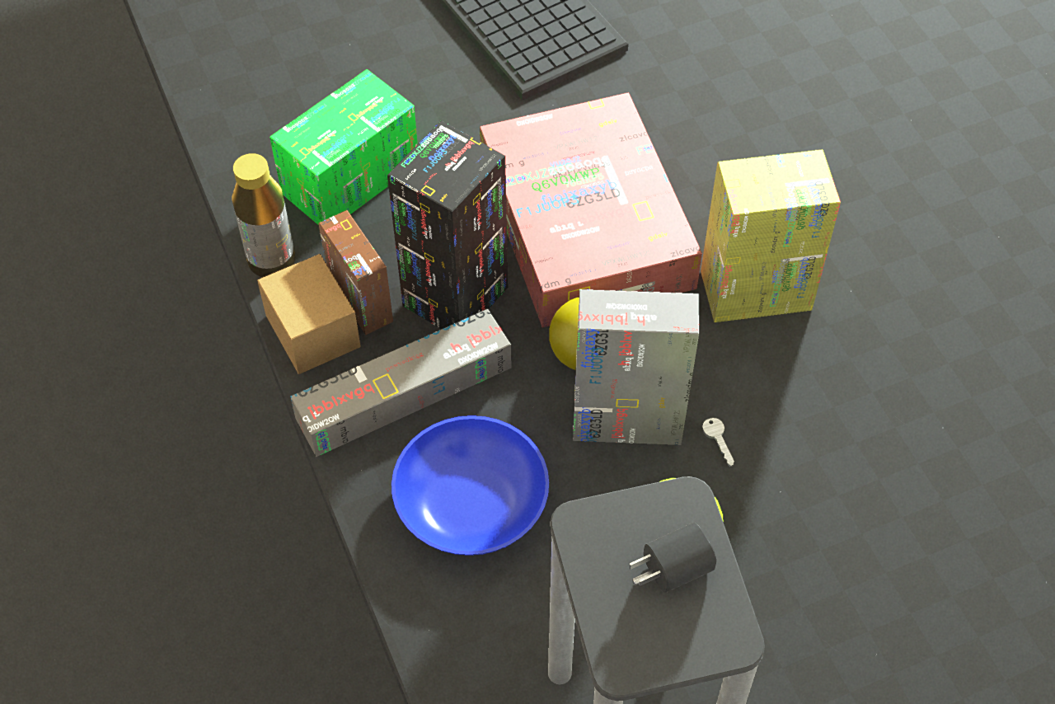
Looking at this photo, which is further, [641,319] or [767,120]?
[767,120]

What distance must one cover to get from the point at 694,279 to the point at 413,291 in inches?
10.20

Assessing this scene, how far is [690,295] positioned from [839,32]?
0.534 meters

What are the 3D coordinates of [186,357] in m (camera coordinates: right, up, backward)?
(-0.476, -0.007, -2.165)

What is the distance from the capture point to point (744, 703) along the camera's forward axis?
103.5cm

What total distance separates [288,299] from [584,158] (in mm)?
311

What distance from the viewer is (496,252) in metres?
1.381

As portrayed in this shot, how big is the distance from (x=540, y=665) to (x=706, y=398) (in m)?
0.292

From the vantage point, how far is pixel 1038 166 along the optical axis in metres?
1.529

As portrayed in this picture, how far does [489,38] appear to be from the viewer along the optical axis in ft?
5.258

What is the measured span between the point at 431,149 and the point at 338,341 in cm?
20.5

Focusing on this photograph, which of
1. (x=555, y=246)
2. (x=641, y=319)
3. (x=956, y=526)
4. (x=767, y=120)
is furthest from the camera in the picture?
(x=767, y=120)

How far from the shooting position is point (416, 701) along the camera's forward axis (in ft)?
4.017

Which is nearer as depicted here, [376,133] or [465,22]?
[376,133]

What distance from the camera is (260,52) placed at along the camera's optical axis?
161.5 cm

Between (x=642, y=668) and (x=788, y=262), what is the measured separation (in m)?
0.512

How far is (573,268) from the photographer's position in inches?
54.74

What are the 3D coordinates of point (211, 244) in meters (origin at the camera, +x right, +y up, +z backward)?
(-0.464, 0.158, -2.275)

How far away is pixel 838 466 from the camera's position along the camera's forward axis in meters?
1.342

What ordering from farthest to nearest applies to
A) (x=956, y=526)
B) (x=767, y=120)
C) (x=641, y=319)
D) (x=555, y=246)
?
(x=767, y=120) > (x=555, y=246) > (x=956, y=526) > (x=641, y=319)

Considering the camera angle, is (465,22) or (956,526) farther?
(465,22)

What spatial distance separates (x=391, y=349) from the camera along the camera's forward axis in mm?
1409

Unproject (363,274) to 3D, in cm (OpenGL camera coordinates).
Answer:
(-14.2, 6.8, -135.0)
